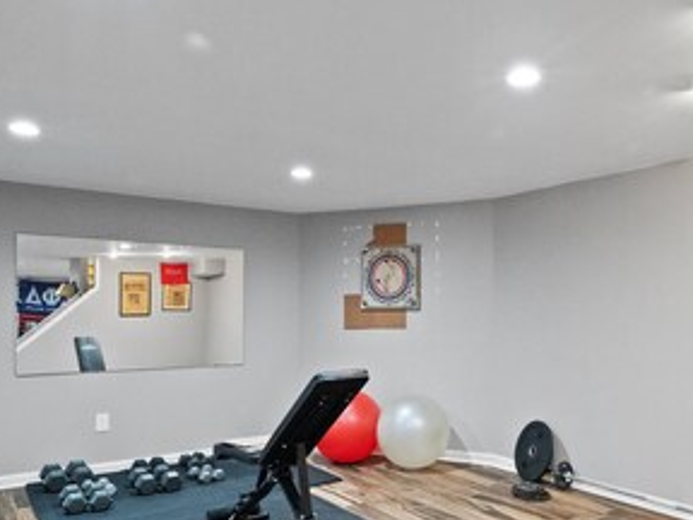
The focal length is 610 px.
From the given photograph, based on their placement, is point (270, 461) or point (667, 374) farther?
point (667, 374)

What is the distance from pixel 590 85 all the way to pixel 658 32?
1.59ft

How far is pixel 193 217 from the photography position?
5.40m

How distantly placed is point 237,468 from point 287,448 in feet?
7.10

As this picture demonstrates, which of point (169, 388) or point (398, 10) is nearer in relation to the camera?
point (398, 10)

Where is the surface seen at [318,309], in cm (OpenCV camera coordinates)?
(-22, 48, 572)

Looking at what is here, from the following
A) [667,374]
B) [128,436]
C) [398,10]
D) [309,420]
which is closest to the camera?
[398,10]

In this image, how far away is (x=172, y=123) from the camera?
3.23 m

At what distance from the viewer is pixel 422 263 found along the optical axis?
518cm

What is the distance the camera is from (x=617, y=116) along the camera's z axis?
2830mm

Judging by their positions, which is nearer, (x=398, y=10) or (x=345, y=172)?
(x=398, y=10)

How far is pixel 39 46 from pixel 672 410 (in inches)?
144

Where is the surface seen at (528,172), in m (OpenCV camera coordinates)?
(1.23, -0.57, 3.96)

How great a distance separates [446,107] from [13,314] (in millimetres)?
3544

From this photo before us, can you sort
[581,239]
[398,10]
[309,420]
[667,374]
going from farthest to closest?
[581,239], [667,374], [309,420], [398,10]

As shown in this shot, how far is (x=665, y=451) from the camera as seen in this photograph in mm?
3474

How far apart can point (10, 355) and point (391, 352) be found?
2832mm

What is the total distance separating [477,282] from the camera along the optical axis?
16.0 ft

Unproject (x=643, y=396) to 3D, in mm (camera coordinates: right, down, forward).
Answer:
(1922, 874, 3627)

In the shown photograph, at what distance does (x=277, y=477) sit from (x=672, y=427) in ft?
7.84

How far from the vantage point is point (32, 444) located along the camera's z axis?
4.62 metres

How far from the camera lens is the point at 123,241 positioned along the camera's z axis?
16.7 feet

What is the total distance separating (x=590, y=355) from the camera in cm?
400
